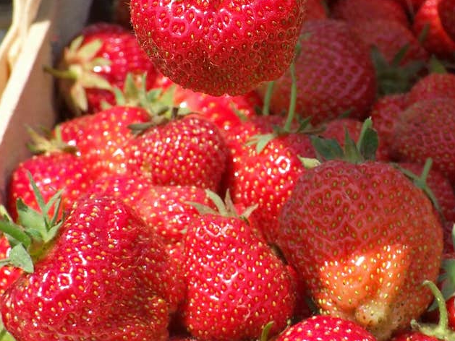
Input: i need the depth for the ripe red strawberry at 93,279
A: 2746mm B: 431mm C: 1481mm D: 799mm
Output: B: 431mm
